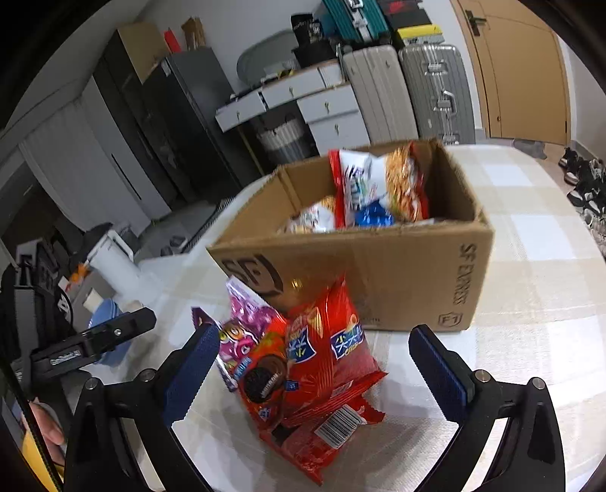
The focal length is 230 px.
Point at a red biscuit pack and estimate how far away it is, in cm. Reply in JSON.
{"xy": [266, 378], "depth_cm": 18.4}
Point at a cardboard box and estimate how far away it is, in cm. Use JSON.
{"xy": [397, 272], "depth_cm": 14.2}
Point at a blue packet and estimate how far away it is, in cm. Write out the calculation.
Pixel: (372, 216)
Edge pixels: (354, 214), (389, 213)
Apparent size = sqrt((389 - 354)^2 + (214 - 213)^2) = 35 px
Actual size ≈ 3.2 cm
Distance from the camera = focal length * actual size / apparent size = 230 * 3.2 / 35 = 21.0 cm
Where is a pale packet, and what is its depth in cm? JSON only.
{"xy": [314, 218], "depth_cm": 25.7}
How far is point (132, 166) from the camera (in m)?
2.408
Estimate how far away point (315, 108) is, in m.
1.299
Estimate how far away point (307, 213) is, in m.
0.256
